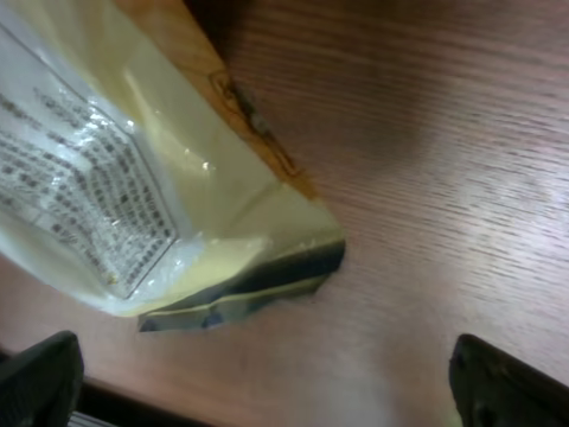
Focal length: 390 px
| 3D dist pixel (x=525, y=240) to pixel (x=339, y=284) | 6.6 centimeters |
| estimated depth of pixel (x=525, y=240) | 12.3 centimeters |
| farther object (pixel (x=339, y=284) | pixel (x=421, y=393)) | pixel (x=421, y=393) |
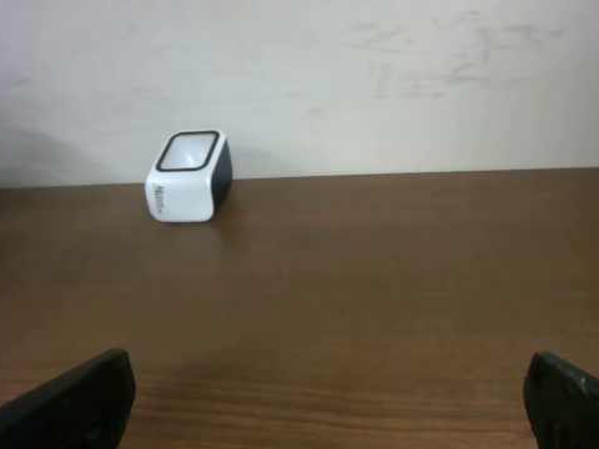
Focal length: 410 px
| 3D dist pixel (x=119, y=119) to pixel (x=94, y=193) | 12.9 centimeters |
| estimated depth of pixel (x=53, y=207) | 64.4 centimeters |
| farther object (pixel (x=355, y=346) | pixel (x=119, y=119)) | pixel (x=119, y=119) |
